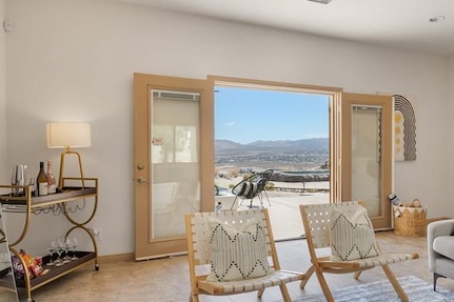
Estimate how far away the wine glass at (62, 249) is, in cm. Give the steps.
Opposite edges: (64, 239), (65, 263)
Real size: about 23.7 cm
Size in the image = sqrt((65 - 64)^2 + (263 - 239)^2) = 24 px
Focal length: about 360 px
Depth = focal length * real size / size in the image = 360 * 23.7 / 24 = 355.5 cm
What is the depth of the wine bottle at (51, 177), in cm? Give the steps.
Opposite edges: (50, 160), (52, 193)
Real size: about 30.4 cm
Size in the image = sqrt((52 - 50)^2 + (193 - 160)^2) = 33 px
Depth = focal length * real size / size in the image = 360 * 30.4 / 33 = 331.6 cm
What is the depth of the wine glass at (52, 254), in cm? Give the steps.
Opposite edges: (53, 242), (51, 265)
Real size: about 21.9 cm
Size in the image = sqrt((53 - 51)^2 + (265 - 242)^2) = 23 px
Depth = focal length * real size / size in the image = 360 * 21.9 / 23 = 342.8 cm
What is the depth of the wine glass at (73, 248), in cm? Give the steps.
Opposite edges: (71, 237), (75, 259)
Real size: about 21.9 cm
Size in the image = sqrt((75 - 71)^2 + (259 - 237)^2) = 22 px
Depth = focal length * real size / size in the image = 360 * 21.9 / 22 = 358.4 cm
